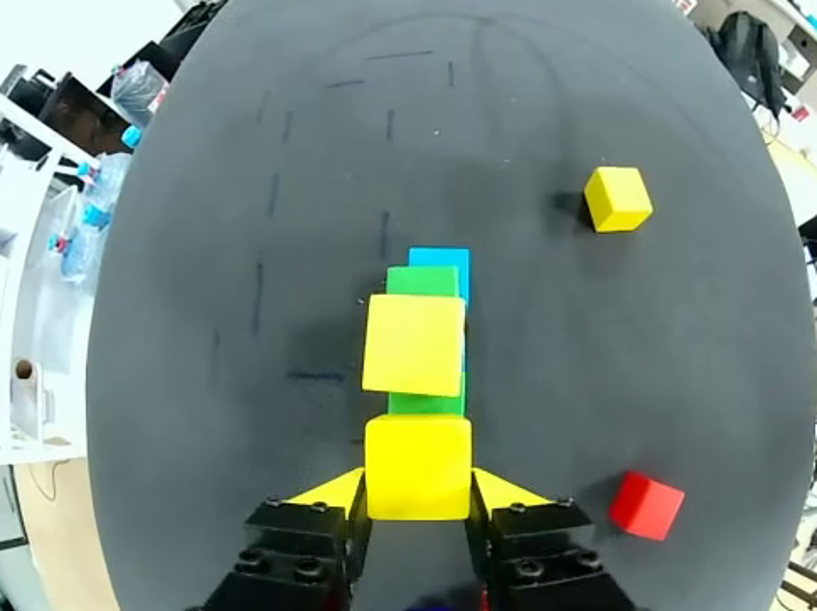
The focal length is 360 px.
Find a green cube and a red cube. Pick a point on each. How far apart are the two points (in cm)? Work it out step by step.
Green cube: at (403, 280), depth ≈ 14.4 cm
Red cube: at (646, 507), depth ≈ 14.5 cm
Offset in the image plane ≈ 17.1 cm
Depth offset = 14.5 − 14.4 = 0.1 cm
Total distance = √(offset in the image plane² + depth offset²) = √(17.1² + 0.1²) = 17.1 cm
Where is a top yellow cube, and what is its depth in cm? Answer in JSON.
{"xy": [615, 192], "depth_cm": 16.7}
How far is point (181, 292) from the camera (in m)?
0.225
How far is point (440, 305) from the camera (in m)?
0.110
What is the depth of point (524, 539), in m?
0.071
